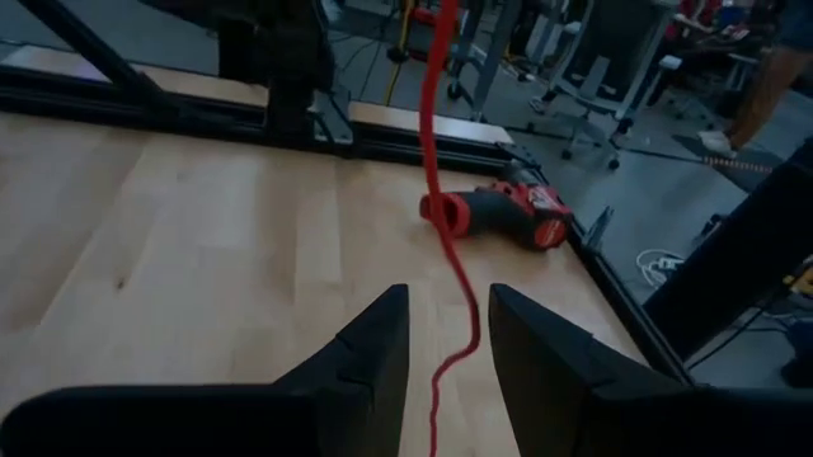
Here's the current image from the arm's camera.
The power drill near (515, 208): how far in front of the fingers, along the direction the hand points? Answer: About 36.3 centimeters, forward only.
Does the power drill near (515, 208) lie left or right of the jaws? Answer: From what I can see, right.
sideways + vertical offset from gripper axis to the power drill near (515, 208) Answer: It's 11.1 centimeters to the right and 9.0 centimeters down.
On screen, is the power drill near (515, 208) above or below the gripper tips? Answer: In the 2D image, the power drill near (515, 208) is above the gripper tips.
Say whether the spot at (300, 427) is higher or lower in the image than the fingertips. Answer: The spot at (300, 427) is lower in the image.
